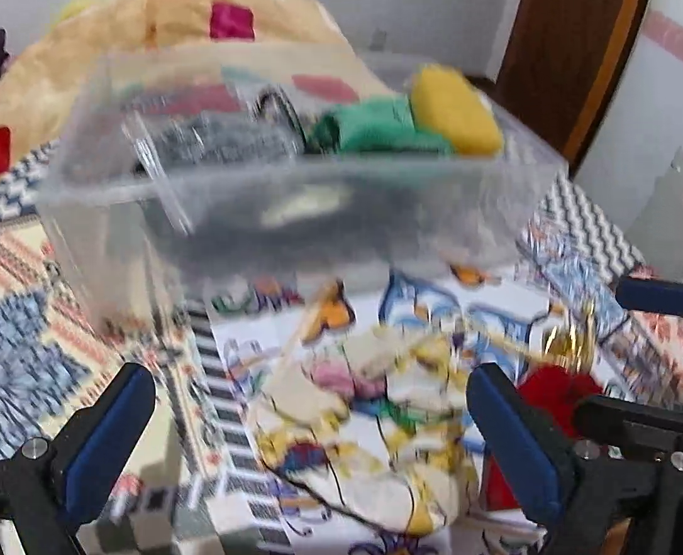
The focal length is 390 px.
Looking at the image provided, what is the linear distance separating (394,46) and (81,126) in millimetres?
1909

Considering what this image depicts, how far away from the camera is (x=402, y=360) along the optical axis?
148 millimetres

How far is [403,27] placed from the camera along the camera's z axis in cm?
159.5

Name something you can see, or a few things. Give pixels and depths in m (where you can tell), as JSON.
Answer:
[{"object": "bed", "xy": [16, 356], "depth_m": 0.129}, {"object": "clear plastic bin", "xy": [287, 205]}, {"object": "yellow sponge-like block", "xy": [453, 117], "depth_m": 0.184}]

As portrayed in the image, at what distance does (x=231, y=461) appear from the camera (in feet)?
0.43

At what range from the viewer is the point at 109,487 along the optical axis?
0.221 feet

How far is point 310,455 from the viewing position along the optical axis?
4.88 inches

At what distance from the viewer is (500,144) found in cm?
18.7

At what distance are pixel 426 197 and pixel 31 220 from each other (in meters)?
0.23

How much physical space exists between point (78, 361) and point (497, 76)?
8.220 feet

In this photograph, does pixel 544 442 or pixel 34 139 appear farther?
pixel 34 139

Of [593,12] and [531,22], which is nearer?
[593,12]

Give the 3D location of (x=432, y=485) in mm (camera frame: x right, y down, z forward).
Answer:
(33, 74, 120)

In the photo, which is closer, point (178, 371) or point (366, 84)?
point (178, 371)

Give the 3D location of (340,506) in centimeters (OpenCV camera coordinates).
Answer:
(0.1, 7.8, 11.5)

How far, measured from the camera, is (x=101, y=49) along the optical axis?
0.47 m

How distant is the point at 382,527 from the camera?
0.368 ft

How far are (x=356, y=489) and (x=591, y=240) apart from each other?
297 millimetres
